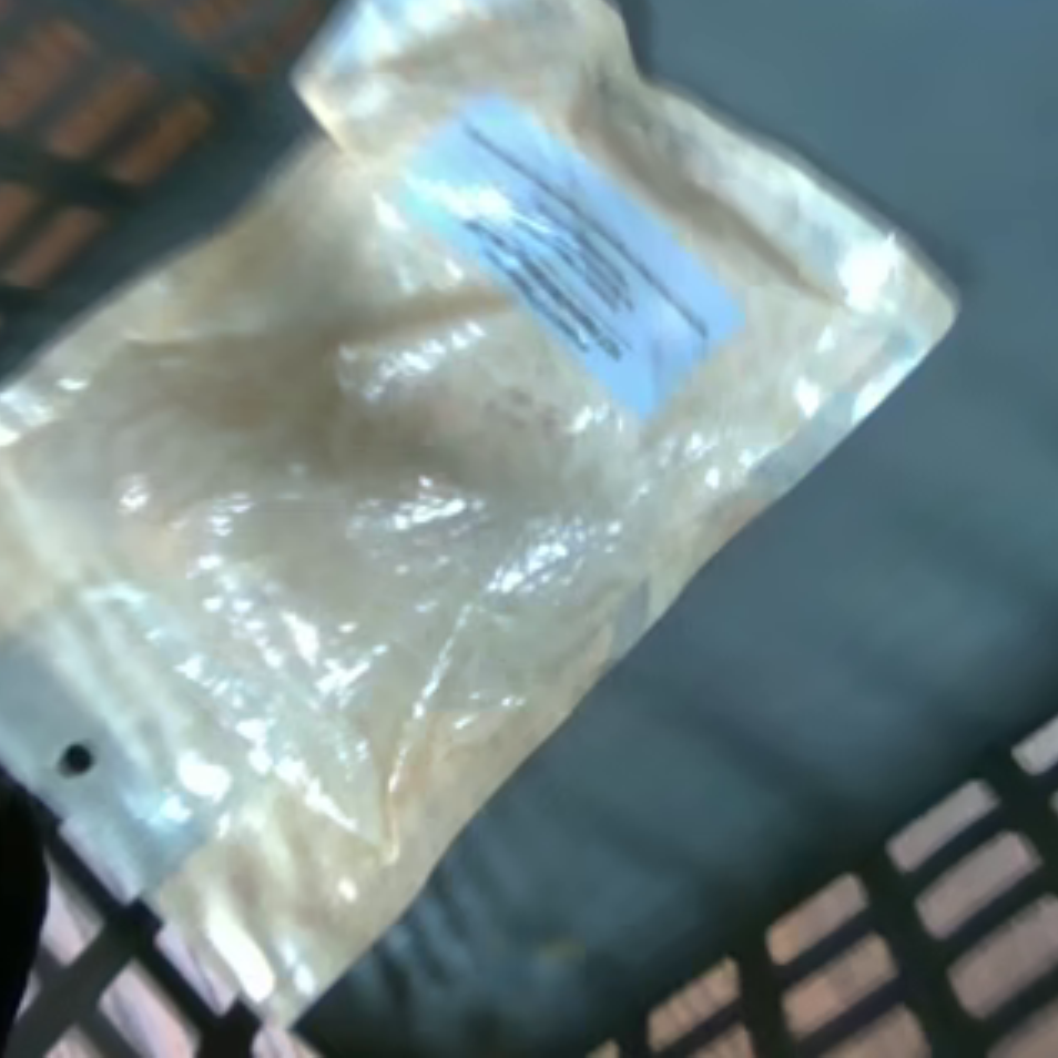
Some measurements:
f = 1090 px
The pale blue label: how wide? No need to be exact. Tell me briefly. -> It's about 3 cm across.
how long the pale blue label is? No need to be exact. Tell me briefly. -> That's around 7 cm.
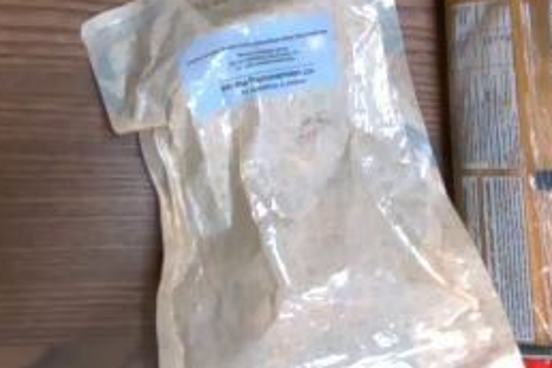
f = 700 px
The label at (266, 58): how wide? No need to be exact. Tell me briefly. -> It's about 3 cm across.
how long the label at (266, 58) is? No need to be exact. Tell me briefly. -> That's around 7 cm.
